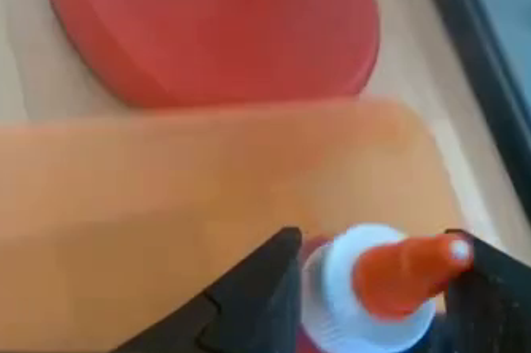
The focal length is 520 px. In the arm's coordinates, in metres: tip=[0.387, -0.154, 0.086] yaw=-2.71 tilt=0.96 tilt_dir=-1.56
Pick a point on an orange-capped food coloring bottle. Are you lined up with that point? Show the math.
Orange-capped food coloring bottle: at (379, 272)
Where the gripper would land if lowered vertically: (373, 263)
Error right in the picture ≈ -0.005 m
Error up in the picture ≈ -0.006 m
Picture right, in the arm's axes = (cos(yaw), sin(yaw)) = (cos(-2.71), sin(-2.71)) = (-0.908, -0.418)
Picture up, in the arm's axes = (-sin(yaw), cos(yaw)) = (0.418, -0.908)
Move = error right × picture right + error up × picture up = -0.005 × (-0.908, -0.418) + (-0.006) × (0.418, -0.908) = (0.002, 0.008) m
Goal = tip + move = (0.387, -0.154) + (0.002, 0.008) = (0.389, -0.146) m
Distance to move = √(0.002² + 0.008²) = 0.008 m
Lined up (within 0.02 m)? 0.008 < 0.02, so yes
